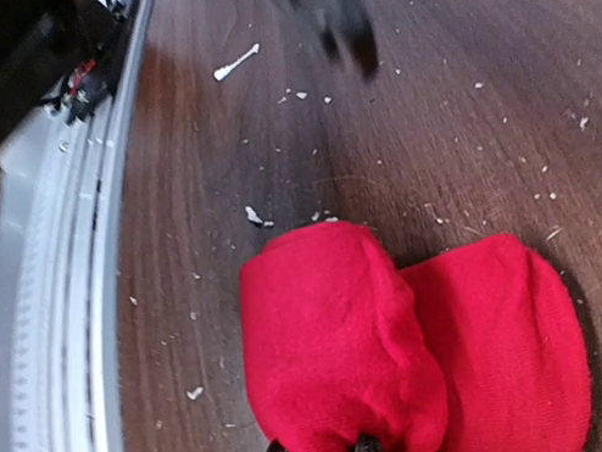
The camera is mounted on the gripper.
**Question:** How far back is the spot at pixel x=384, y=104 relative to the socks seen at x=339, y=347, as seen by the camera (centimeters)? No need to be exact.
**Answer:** 6 centimetres

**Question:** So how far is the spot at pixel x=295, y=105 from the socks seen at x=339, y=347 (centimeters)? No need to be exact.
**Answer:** 12 centimetres

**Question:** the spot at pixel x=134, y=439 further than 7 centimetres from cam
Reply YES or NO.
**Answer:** YES

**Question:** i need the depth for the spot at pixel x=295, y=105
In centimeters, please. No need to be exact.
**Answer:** 18 centimetres

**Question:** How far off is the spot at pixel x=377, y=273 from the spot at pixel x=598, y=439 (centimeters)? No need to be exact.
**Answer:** 7 centimetres

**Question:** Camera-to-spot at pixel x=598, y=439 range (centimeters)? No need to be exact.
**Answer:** 7 centimetres

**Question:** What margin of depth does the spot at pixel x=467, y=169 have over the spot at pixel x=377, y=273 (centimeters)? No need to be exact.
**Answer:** 3 centimetres

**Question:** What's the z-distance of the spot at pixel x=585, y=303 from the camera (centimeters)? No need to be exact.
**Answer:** 9 centimetres

